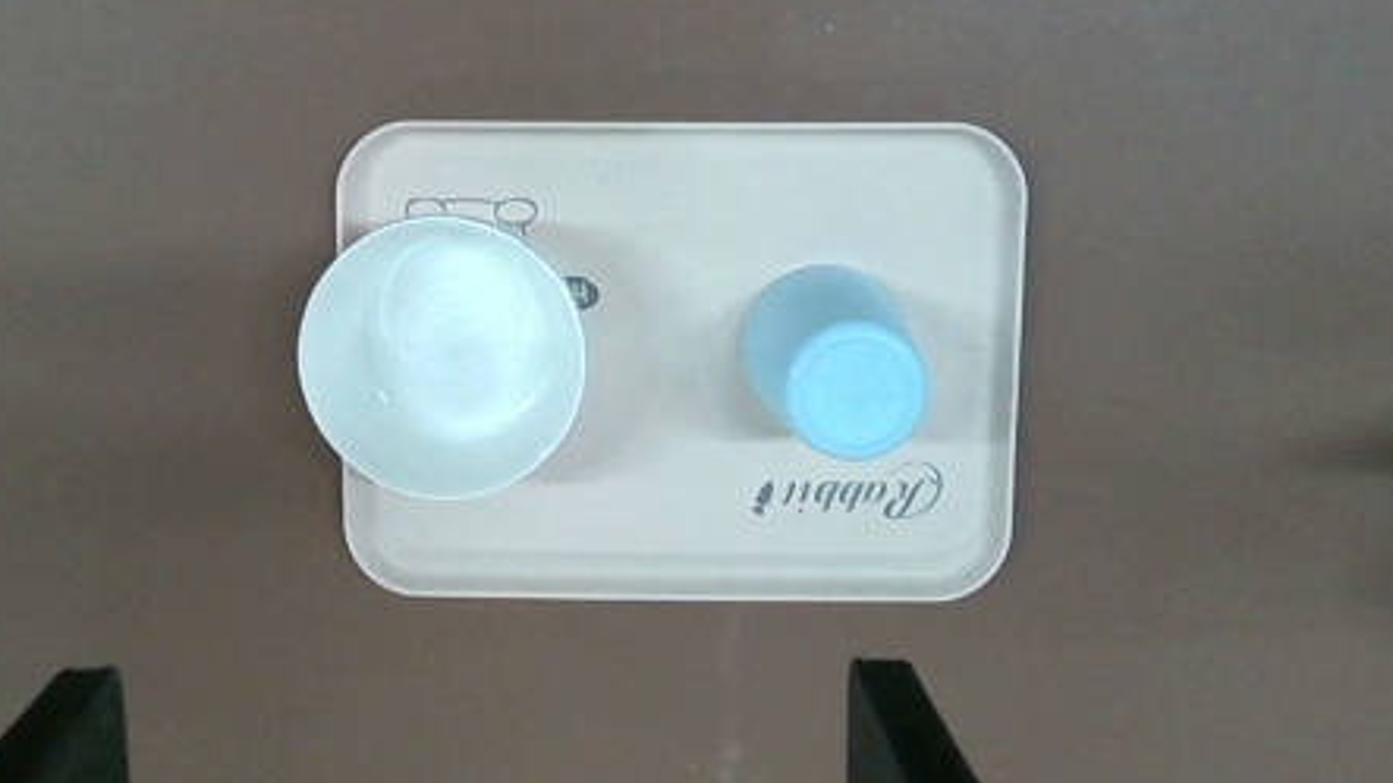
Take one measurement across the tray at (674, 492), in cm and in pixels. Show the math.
Physical span ≈ 22.1 cm
Opposite edges: (680, 124), (680, 599)
Apparent span = 599 − 124 = 475 px
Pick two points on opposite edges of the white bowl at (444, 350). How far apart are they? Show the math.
Physical span ≈ 11.8 cm
Opposite edges: (300, 358), (583, 358)
Apparent span = 583 − 300 = 283 px
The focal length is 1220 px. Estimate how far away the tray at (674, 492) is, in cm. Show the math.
Depth = focal length × physical span / apparent span = 1220 × 22.1 / 475 = 56.8 cm
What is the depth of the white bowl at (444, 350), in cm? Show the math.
Depth = focal length × physical span / apparent span = 1220 × 11.8 / 283 = 50.9 cm
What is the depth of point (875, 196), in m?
0.545
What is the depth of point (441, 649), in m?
0.578
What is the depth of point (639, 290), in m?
0.555
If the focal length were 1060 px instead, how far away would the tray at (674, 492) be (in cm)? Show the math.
Depth = focal length × physical span / apparent span = 1060 × 22.1 / 475 = 49.3 cm
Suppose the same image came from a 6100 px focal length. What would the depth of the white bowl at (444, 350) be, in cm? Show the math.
Depth = focal length × physical span / apparent span = 6100 × 11.8 / 283 = 254.3 cm
